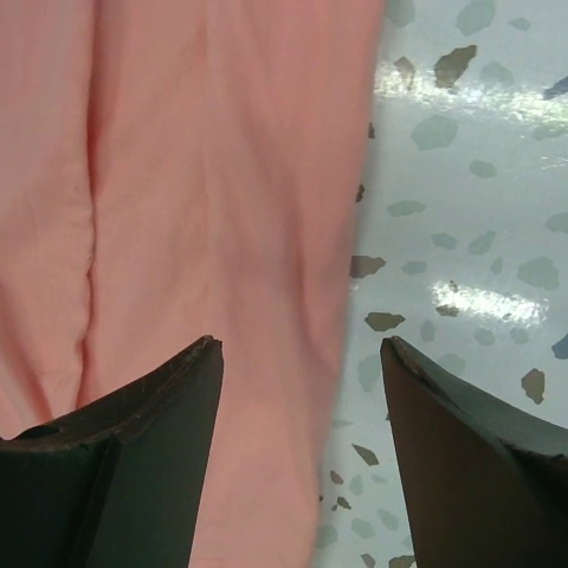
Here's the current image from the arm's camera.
Need the left-right offset of the pink cloth at (137, 168) wrt the fingertips.
For the pink cloth at (137, 168): 0.083 m to the left.
What distance along the pointing axis separates the jaws from the pink cloth at (137, 168)?
Roughly 0.115 m.
